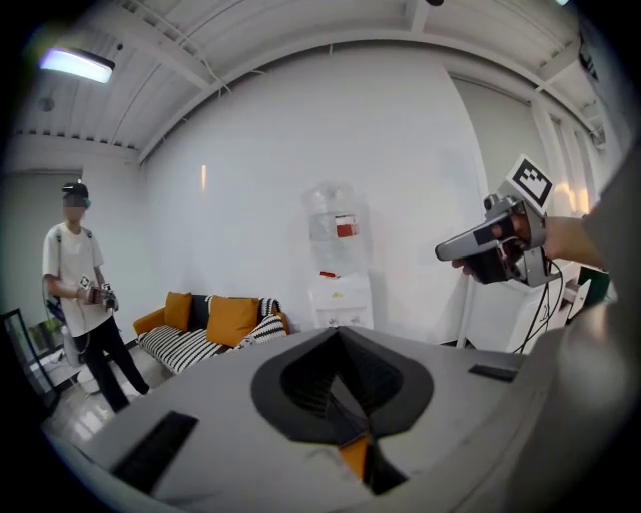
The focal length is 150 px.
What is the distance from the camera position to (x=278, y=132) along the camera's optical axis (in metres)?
0.881

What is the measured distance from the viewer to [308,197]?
0.670 meters

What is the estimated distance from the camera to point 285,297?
3.499 feet

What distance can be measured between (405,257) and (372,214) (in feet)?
1.104

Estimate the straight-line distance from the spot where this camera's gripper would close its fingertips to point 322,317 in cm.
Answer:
65.2

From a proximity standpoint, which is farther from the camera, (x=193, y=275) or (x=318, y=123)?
(x=193, y=275)

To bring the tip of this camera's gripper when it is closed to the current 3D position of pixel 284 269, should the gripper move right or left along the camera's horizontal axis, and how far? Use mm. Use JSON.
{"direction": "left", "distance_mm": 320}

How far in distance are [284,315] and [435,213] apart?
1.264 metres

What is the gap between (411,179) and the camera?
807 millimetres

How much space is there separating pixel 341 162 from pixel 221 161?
998mm

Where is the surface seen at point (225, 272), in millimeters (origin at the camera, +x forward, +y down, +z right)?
(1130, 165, -880)

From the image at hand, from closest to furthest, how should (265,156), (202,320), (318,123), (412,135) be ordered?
1. (412,135)
2. (318,123)
3. (265,156)
4. (202,320)

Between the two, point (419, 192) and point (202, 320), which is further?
point (202, 320)

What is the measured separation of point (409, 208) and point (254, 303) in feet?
3.940

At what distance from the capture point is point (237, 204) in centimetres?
101.7

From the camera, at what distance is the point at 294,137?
0.872 m

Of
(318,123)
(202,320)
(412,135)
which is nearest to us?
(412,135)

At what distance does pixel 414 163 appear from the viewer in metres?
0.785

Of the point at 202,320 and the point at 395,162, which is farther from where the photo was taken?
the point at 202,320

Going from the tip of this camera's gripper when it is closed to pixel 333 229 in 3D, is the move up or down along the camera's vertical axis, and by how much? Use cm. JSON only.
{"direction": "up", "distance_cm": 15.5}

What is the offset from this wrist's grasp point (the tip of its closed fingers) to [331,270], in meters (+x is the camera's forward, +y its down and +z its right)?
(0.605, 0.030, 0.000)

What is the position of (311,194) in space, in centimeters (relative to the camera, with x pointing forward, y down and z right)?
(66.0, -26.4, -7.9)

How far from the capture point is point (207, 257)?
3.751 ft

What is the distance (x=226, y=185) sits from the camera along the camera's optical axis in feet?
3.316

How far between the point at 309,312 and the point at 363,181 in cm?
95.6

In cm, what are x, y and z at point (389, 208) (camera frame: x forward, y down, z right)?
(86.1, -26.6, 36.2)

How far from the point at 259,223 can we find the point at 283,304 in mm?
619
